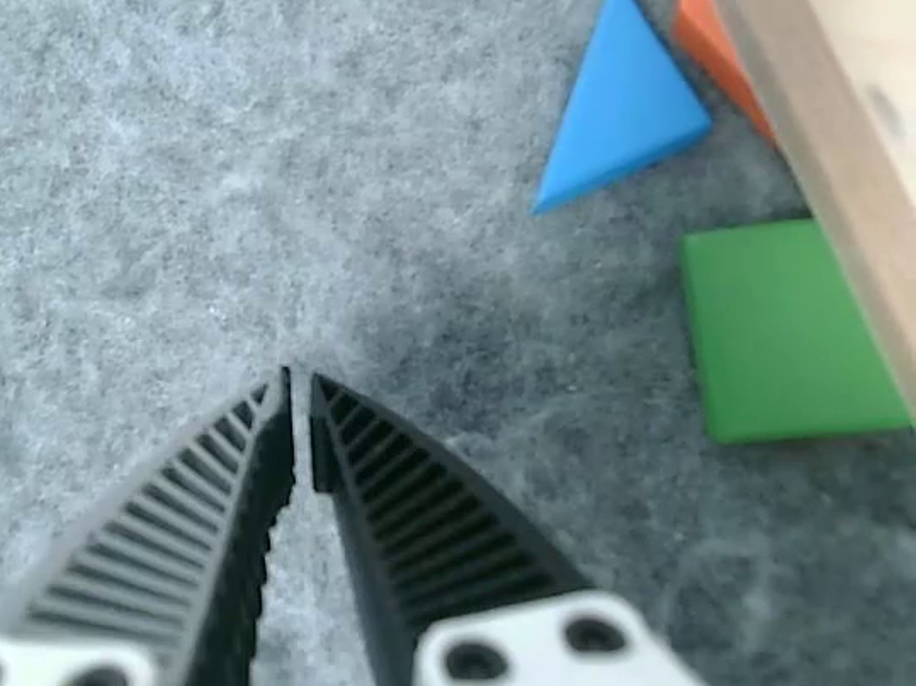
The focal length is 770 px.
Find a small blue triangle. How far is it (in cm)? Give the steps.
Pixel: (634, 112)
Endpoints: (572, 95), (697, 139)
Apparent span = √((697 − 572)² + (139 − 95)²) = 133 px
Physical span ≈ 2.1 cm
Depth = focal length × physical span / apparent span = 770 × 2.1 / 133 = 12.2 cm
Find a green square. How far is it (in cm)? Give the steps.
Pixel: (789, 362)
Endpoints: (778, 223), (809, 435)
Apparent span = √((809 − 778)² + (435 − 223)²) = 214 px
Physical span ≈ 3.0 cm
Depth = focal length × physical span / apparent span = 770 × 3.0 / 214 = 10.8 cm
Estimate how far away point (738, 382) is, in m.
0.112
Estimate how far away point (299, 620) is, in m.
0.137
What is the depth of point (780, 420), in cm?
11.0
